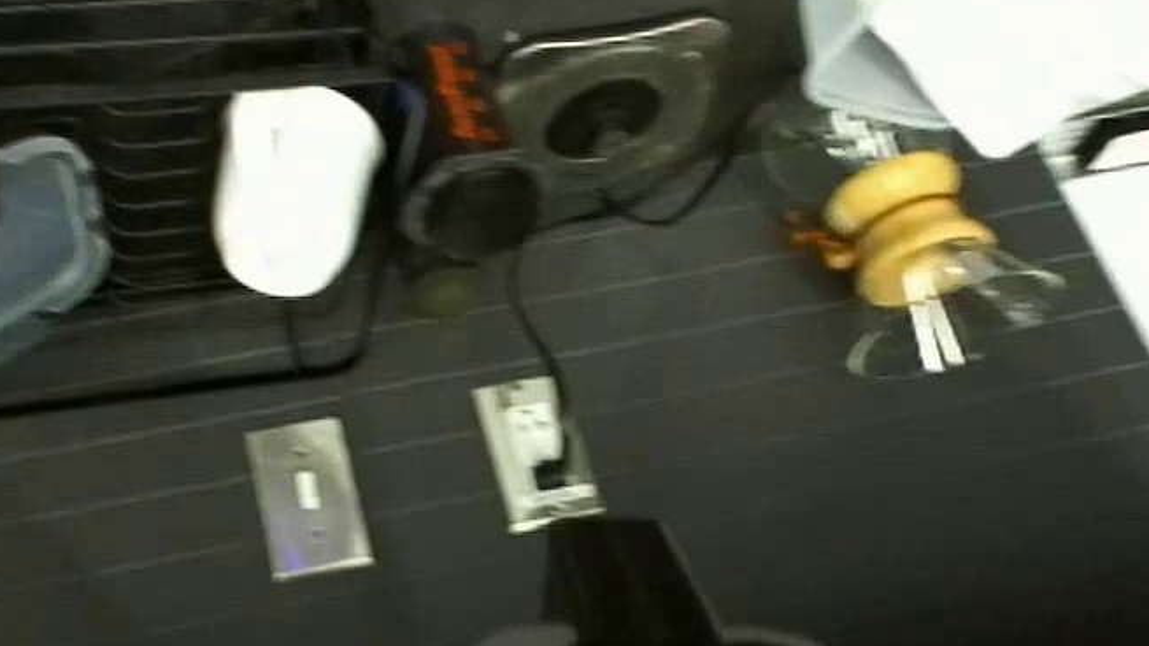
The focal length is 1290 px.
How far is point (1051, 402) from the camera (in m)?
0.946
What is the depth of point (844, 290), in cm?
98.9
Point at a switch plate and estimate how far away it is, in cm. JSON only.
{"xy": [309, 499], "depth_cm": 89.5}
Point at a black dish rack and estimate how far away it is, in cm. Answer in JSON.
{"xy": [174, 190], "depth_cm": 81.2}
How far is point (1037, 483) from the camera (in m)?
0.916
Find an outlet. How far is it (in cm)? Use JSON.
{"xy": [537, 453], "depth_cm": 92.1}
